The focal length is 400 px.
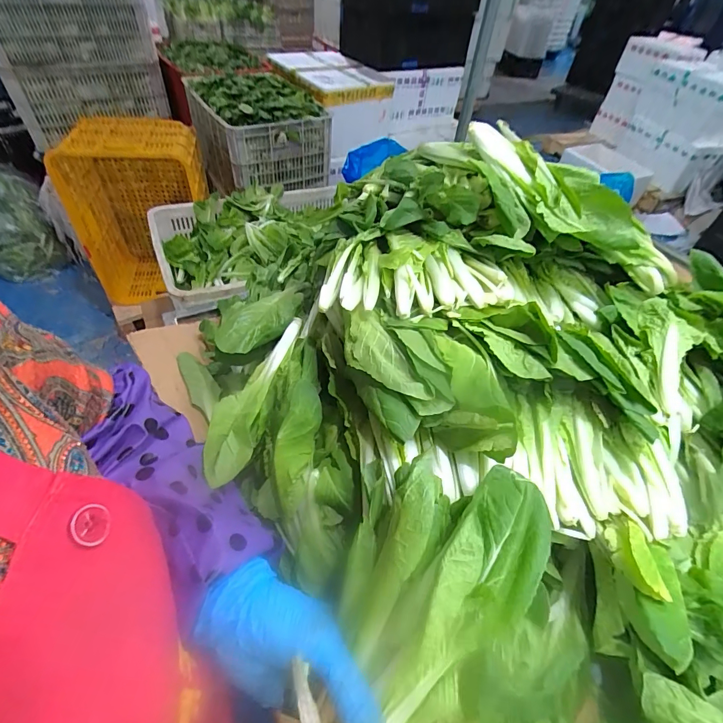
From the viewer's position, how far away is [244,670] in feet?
0.837

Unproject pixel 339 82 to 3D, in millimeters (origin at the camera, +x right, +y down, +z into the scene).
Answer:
(-83, -1042, 1491)

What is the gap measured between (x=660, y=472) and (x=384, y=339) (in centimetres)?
27.2

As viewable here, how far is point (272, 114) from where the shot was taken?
1.255 metres

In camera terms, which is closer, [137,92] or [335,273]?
[335,273]

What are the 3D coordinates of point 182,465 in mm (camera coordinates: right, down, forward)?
(-140, 82, 314)

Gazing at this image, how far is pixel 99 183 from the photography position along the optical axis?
1353 millimetres

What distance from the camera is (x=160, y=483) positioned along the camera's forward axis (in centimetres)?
28.4

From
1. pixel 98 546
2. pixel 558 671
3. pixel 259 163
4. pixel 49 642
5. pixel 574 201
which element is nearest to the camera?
pixel 49 642

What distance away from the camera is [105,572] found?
0.191m

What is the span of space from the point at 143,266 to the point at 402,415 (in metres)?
1.613

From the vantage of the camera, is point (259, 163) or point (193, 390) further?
point (259, 163)

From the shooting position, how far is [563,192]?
0.403 meters

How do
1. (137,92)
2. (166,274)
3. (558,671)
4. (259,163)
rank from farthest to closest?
(137,92)
(259,163)
(166,274)
(558,671)

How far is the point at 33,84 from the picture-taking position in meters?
1.375

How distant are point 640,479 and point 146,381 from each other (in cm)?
44.2

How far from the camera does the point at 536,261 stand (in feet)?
1.484

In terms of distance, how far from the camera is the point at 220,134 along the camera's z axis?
128.0 centimetres

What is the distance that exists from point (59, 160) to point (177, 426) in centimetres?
121.2

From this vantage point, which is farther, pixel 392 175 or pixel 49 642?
pixel 392 175

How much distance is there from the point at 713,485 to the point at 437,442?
27.3 cm

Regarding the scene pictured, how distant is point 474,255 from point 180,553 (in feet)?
1.206

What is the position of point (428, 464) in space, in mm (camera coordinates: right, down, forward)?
(45, 69, 269)
